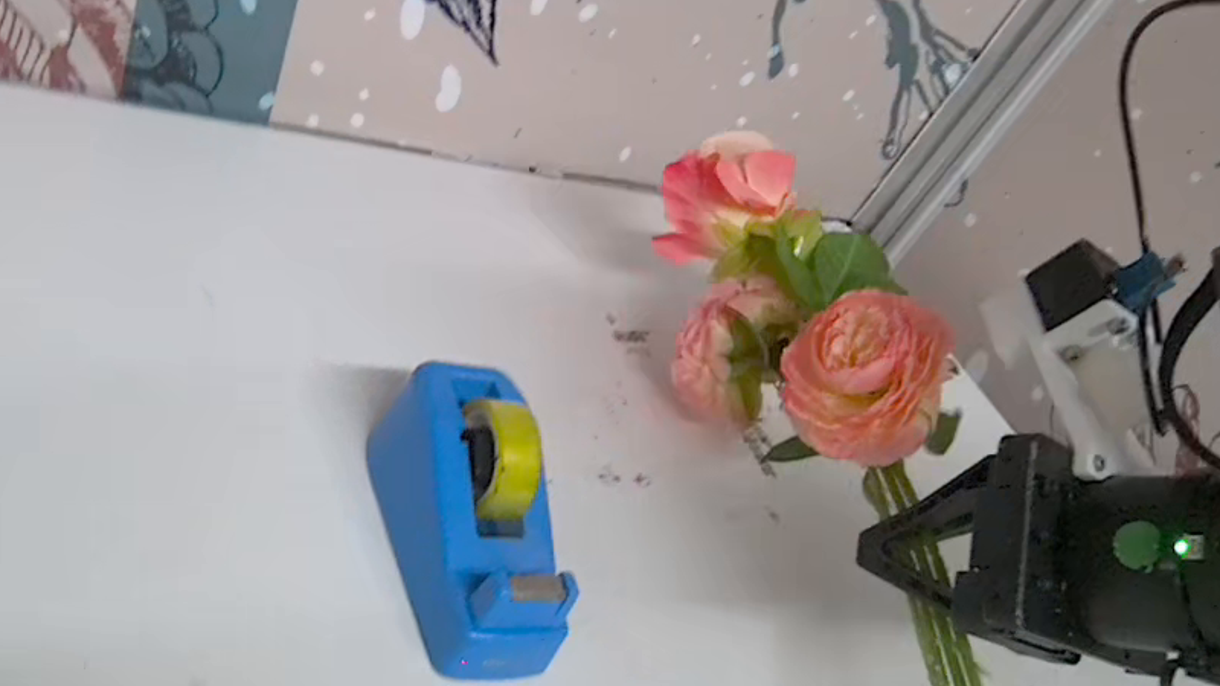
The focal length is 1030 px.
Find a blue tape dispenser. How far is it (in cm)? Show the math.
Position in the image: (455, 445)
Edge pixels: (431, 363), (511, 676)
Apparent span = sqrt((511 - 431)**2 + (676 - 363)**2) = 323 px
Actual span ~ 12.1 cm
Depth = focal length * actual span / apparent span = 1030 * 12.1 / 323 = 38.6 cm
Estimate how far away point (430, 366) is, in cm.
42.5
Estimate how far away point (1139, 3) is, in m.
0.76
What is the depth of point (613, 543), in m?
0.48
